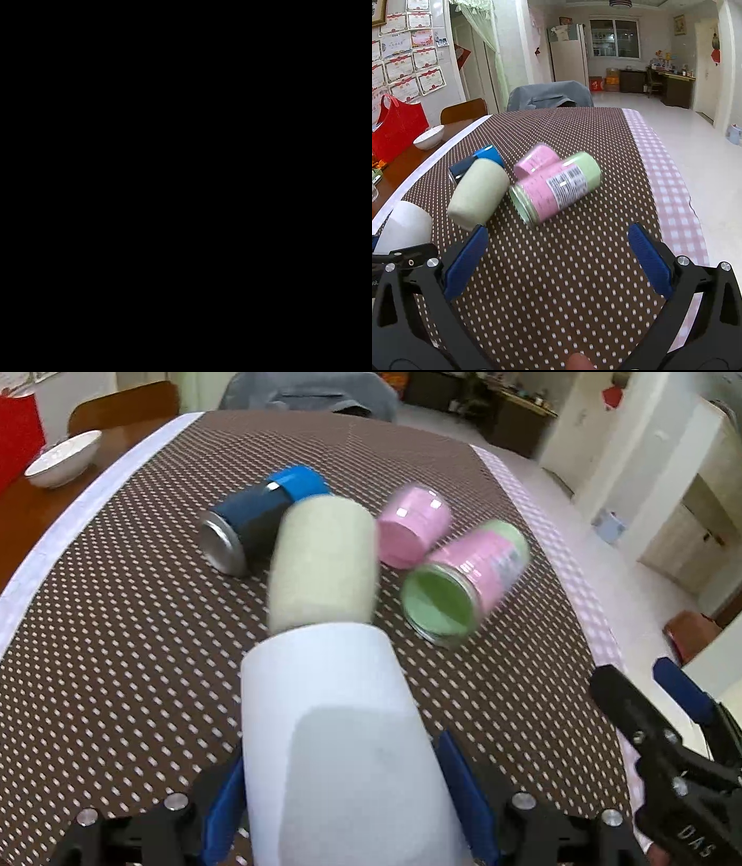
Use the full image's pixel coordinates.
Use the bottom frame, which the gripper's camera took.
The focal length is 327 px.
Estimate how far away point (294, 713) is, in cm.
8.5
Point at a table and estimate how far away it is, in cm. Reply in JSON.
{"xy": [107, 628], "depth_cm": 21.6}
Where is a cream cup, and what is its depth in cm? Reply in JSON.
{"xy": [324, 564], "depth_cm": 19.2}
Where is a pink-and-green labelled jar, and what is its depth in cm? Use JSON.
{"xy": [467, 580], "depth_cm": 20.9}
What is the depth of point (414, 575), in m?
0.230
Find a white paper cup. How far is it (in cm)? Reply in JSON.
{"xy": [351, 792], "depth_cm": 7.3}
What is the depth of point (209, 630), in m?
0.231
